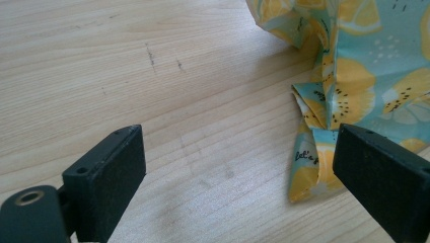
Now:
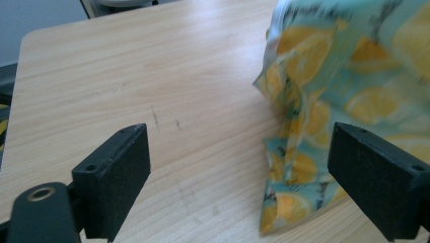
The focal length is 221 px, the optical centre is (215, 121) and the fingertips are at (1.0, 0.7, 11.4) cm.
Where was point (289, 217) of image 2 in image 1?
[332, 181]
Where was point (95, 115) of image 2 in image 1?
[75, 53]
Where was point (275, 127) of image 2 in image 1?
[305, 72]
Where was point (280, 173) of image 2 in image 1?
[321, 120]
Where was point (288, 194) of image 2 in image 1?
[332, 150]
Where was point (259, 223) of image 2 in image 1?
[287, 189]
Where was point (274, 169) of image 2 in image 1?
[313, 115]
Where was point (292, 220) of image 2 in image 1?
[335, 186]
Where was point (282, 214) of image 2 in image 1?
[324, 177]
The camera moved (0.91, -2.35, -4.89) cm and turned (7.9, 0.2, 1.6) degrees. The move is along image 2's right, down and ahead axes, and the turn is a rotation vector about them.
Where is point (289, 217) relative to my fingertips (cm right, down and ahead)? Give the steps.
In image 1: (332, 181)
Lens distortion: small
Corrected for the turn = (332, 181) rotated by (-7.9, -0.2, -1.6) degrees = (339, 212)
Disparity in x = 339 - 289 = 50 px
Pixels from centre = 339 - 215 = 124 px
Depth = (focal length · move right - pixels from centre · move ahead) / disparity = (221 · 0.91 - 124 · (-4.89)) / 50 = (201.11 - (-606.36)) / 50 = 807.47 / 50 = 16.1 cm
Right of the camera = (x - centre x) · depth / focal length = (289 - 215) · 16.1 / 221 = 5.4 cm
Down from the camera = (y - centre y) · depth / focal length = (217 - 121) · 16.1 / 221 = 7.0 cm
From the fingertips = (right, down, depth) - fingertips = (5.4, 7.0, 16.1) - (1.0, 0.7, 11.4) = (4.4, 6.3, 4.7) cm
Is that point where the fingertips would close? no
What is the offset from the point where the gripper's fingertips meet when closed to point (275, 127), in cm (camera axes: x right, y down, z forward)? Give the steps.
In image 1: (305, 72)
Lens distortion: small
Corrected for the turn = (305, 72) rotated by (-7.9, -0.2, -1.6) degrees = (301, 101)
Disparity in x = 301 - 275 = 26 px
Pixels from centre = 301 - 215 = 86 px
Depth = (focal length · move right - pixels from centre · move ahead) / disparity = (221 · 0.91 - 86 · (-4.89)) / 26 = (201.11 - (-420.54)) / 26 = 621.65 / 26 = 23.9 cm
Right of the camera = (x - centre x) · depth / focal length = (275 - 215) · 23.9 / 221 = 6.5 cm
Down from the camera = (y - centre y) · depth / focal length = (127 - 121) · 23.9 / 221 = 0.6 cm
From the fingertips = (right, down, depth) - fingertips = (6.5, 0.6, 23.9) - (1.0, 0.7, 11.4) = (5.5, -0.1, 12.5) cm
Is that point where the fingertips would close? no
